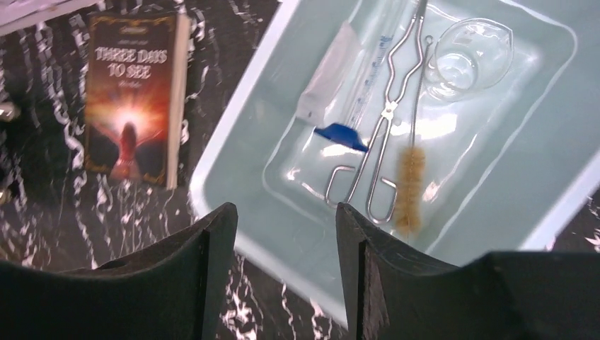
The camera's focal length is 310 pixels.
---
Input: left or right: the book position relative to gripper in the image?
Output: left
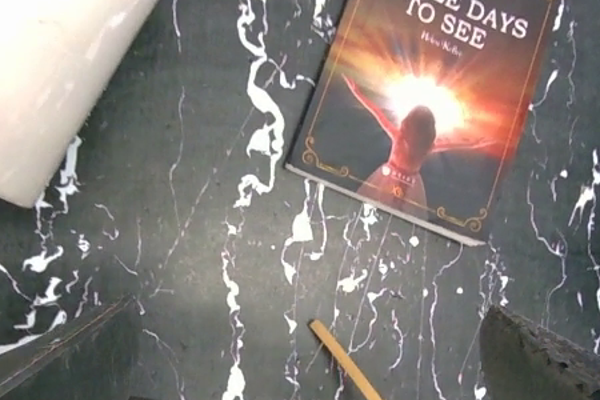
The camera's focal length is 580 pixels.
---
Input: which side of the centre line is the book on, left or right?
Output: right
